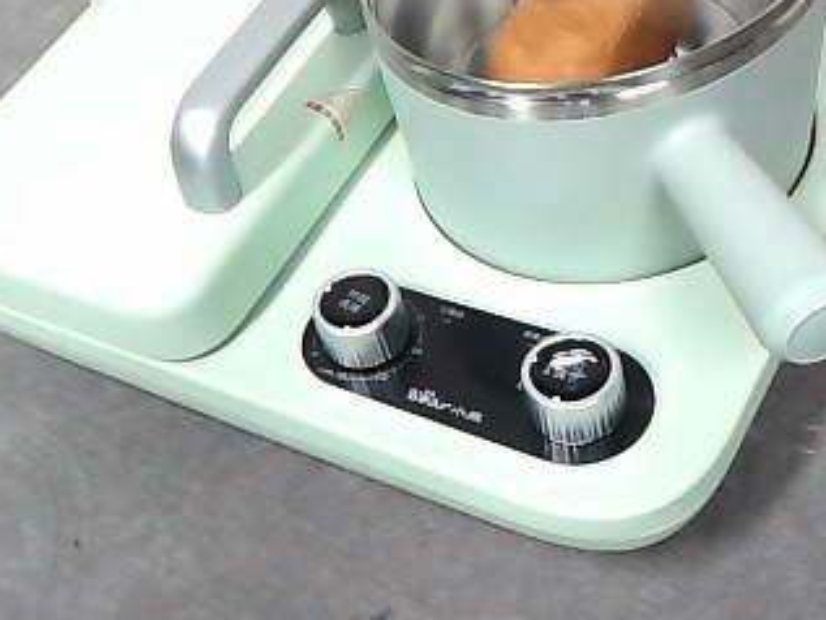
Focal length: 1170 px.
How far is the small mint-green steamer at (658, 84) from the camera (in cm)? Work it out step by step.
Real size: about 14.0 cm
Opposite edges: (394, 109), (817, 70)
Size in the image = sqrt((817 - 394)^2 + (109 - 70)^2) = 425 px
Depth = focal length * real size / size in the image = 1170 * 14.0 / 425 = 38.5 cm
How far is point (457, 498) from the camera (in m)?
0.410
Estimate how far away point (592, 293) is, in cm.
42.5
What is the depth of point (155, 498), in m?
0.487
